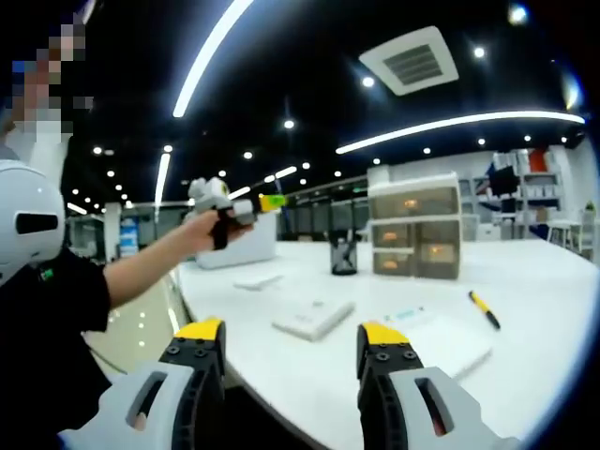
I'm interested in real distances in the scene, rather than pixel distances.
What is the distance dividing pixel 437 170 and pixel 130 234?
9.217m

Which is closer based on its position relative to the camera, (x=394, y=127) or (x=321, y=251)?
(x=321, y=251)

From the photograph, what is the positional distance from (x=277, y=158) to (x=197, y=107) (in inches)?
102.98

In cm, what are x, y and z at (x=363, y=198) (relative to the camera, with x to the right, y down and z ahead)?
(193.9, -94.1, 528.4)

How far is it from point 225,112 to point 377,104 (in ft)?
8.064

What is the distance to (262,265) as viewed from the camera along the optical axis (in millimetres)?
781

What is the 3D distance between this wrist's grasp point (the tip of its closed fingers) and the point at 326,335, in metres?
0.133

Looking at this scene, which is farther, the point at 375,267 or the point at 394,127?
the point at 394,127

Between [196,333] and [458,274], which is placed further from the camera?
[458,274]

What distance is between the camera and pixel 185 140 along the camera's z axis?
10.505ft

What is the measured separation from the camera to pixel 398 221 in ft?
1.332

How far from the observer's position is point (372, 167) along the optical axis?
5.252 metres

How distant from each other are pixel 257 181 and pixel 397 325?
5.519 meters

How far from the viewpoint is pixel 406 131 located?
117.53 inches

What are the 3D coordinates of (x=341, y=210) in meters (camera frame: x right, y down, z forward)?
(1.385, -0.621, 5.645)

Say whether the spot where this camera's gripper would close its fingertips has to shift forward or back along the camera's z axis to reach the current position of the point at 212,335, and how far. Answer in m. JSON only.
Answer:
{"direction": "back", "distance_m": 0.042}

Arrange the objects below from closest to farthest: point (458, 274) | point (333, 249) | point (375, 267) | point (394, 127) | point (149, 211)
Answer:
1. point (458, 274)
2. point (375, 267)
3. point (333, 249)
4. point (394, 127)
5. point (149, 211)

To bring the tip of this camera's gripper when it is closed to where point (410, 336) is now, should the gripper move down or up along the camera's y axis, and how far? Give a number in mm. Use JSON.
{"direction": "down", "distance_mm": 59}

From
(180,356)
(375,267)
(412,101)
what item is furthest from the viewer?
(412,101)

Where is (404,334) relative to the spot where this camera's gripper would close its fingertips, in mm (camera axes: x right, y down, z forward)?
(112, 59, 48)

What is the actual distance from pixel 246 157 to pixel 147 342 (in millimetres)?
4255

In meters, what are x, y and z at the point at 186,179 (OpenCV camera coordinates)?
(-3.148, -1.529, 5.064)

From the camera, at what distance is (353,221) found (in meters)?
5.478

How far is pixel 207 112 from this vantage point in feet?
8.394

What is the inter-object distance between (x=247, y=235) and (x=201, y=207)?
46.6 centimetres

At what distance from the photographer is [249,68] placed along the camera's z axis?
70.92 inches

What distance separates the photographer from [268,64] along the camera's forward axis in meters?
1.758
